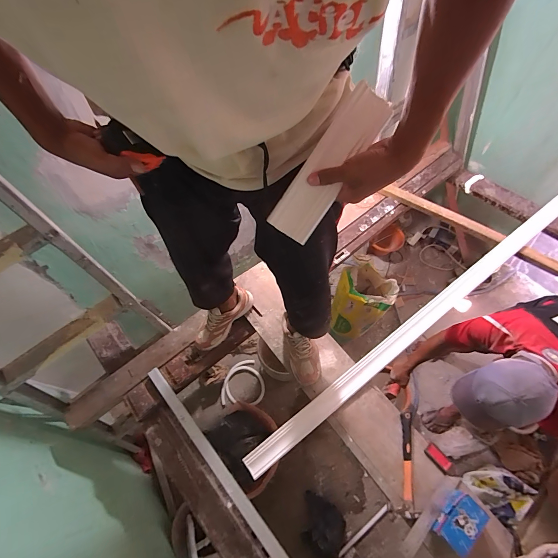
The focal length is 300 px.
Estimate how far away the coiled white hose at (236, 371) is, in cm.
186.9
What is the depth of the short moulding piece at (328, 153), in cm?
46.4
